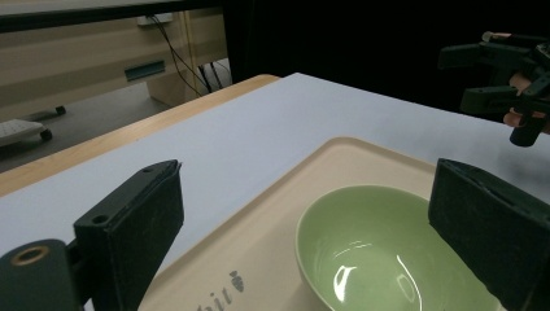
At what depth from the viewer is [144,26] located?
1259 millimetres

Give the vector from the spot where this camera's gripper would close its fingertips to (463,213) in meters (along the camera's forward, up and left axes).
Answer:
(-0.035, -0.009, -0.044)

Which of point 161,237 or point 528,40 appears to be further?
point 528,40

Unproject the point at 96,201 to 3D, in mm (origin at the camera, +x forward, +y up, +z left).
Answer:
(305, -50, 195)

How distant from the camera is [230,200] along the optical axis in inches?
12.12

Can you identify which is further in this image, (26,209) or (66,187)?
(66,187)

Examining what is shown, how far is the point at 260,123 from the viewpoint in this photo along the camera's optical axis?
45.3 cm

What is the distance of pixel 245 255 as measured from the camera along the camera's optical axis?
24.8 centimetres

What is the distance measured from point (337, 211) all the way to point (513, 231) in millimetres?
167

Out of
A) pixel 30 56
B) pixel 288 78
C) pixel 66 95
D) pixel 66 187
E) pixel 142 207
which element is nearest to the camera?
pixel 142 207

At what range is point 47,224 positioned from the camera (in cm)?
27.7

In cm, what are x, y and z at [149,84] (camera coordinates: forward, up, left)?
(190.4, 48.2, 85.2)

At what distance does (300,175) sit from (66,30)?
119.8cm

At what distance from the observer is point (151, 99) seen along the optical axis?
6.365ft

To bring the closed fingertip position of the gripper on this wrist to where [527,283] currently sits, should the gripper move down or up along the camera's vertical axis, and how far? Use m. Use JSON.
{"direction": "down", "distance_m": 0.021}

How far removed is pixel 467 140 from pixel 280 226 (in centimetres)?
32.1

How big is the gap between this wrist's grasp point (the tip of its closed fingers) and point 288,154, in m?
0.267

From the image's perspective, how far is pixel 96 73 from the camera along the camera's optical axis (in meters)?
1.203

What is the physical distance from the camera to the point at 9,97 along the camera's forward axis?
1.022 m

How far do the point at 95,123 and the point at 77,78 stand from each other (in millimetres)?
521

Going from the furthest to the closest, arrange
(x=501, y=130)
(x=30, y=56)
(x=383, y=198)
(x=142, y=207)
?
(x=30, y=56)
(x=501, y=130)
(x=383, y=198)
(x=142, y=207)

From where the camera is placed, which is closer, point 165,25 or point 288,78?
point 288,78

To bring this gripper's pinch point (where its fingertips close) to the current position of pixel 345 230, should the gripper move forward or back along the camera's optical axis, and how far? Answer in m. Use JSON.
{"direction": "forward", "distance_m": 0.123}

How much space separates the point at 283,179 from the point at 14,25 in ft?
2.992

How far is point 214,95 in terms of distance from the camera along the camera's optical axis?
1.940 feet

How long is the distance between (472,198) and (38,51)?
4.520 feet

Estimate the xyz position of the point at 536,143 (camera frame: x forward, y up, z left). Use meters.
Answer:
(0.402, 0.018, -0.376)
